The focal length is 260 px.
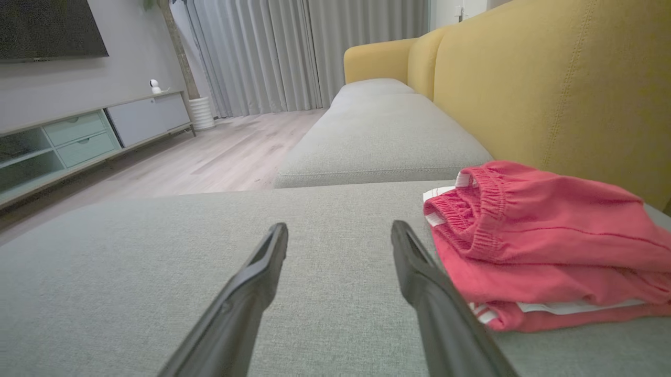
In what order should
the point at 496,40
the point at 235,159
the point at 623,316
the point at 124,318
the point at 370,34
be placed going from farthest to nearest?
1. the point at 370,34
2. the point at 235,159
3. the point at 496,40
4. the point at 124,318
5. the point at 623,316

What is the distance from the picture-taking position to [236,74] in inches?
139.45

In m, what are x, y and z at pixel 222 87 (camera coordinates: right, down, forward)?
(-1.618, -1.756, 3.654)

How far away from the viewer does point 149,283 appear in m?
0.27

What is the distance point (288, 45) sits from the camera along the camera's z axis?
327.1 cm

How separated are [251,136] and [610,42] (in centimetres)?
257.9

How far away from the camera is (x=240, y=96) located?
367.8 cm

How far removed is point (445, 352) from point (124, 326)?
0.28m

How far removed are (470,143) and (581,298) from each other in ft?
1.81

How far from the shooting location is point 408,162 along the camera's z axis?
589 mm

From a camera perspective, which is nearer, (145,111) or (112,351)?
(112,351)

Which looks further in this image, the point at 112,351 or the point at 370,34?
the point at 370,34

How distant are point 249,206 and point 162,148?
2764 mm

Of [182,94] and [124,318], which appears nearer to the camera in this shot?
[124,318]

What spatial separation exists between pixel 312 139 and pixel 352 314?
0.67m

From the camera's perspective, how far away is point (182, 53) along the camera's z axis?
285.0 cm

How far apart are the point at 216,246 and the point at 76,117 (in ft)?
7.40

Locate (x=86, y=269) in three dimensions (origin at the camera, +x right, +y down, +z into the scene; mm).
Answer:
(-306, 74, 306)

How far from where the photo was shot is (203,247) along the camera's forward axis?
0.31 metres

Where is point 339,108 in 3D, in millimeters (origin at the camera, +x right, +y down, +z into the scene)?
(19, -475, 1202)

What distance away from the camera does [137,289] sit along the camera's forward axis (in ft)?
0.86

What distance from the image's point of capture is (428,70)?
1.48 m

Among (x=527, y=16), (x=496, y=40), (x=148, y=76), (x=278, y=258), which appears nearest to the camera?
(x=278, y=258)
